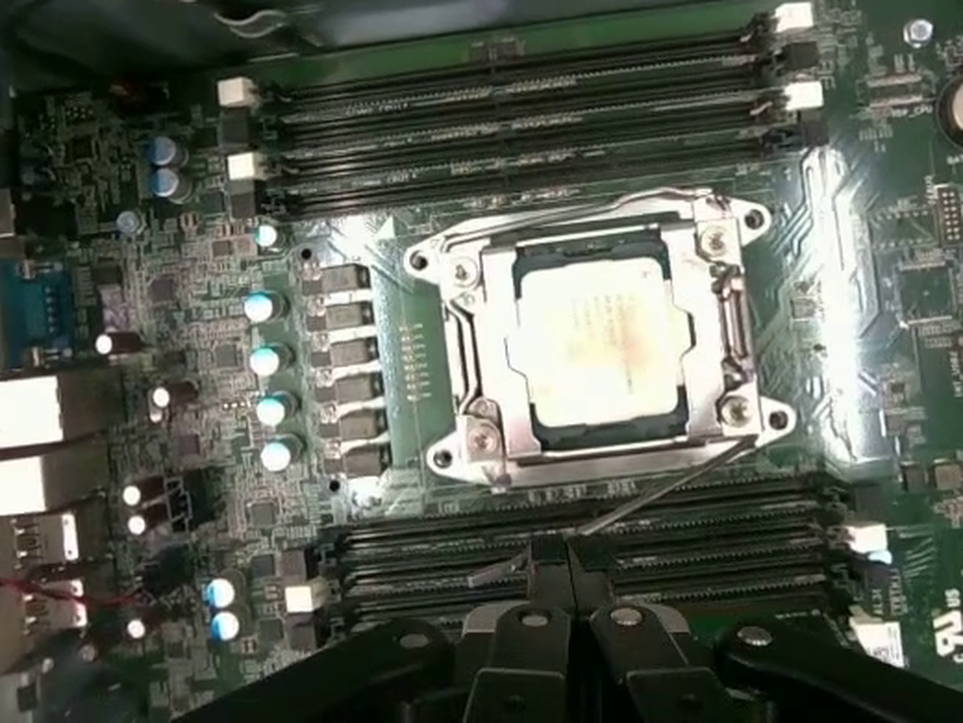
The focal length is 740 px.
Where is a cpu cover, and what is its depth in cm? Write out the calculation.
Pixel: (491, 319)
Opposite edges: (449, 356), (748, 319)
Apparent size = √((748 − 449)² + (356 − 319)²) = 301 px
True size ≈ 8.2 cm
Distance = focal length × true size ÷ apparent size = 740 × 8.2 ÷ 301 = 20.2 cm
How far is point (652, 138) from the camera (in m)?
0.205
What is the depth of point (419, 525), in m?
0.205
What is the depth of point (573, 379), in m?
0.199
